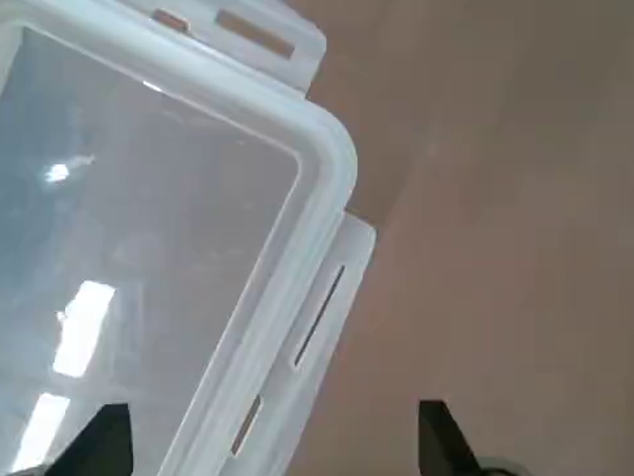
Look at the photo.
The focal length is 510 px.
Q1. Work out how far left or right the lid seen at x=111, y=239 is from the claw. Use centimeters. A rough figure will do.
A1. Left: 10 cm.

Q2. What is the up/down distance the TCP must travel in the tool frame to align with the lid seen at x=111, y=239 in centimeters? A rough figure will do.
A2. Up: 4 cm.

Q3. How far forward along the tool axis does the lid seen at x=111, y=239 sit relative to the gripper's fingertips in centimeters? A rough figure will do.
A3. 12 cm.

